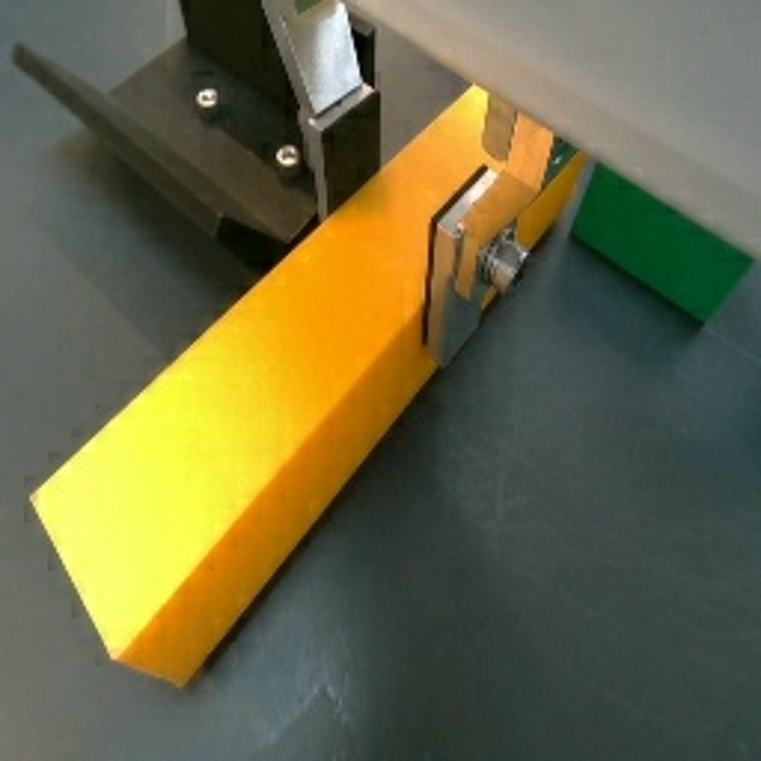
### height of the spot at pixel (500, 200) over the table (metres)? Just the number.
0.07

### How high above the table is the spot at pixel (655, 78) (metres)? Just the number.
0.12

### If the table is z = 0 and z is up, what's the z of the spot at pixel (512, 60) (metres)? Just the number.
0.11

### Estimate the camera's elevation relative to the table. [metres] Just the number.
0.14

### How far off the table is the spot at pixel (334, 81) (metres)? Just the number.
0.07

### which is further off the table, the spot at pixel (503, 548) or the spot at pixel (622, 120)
spot at pixel (622, 120)

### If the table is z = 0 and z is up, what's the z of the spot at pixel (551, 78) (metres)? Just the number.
0.11

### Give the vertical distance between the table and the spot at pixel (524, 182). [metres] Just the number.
0.07

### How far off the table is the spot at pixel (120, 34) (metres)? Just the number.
0.00

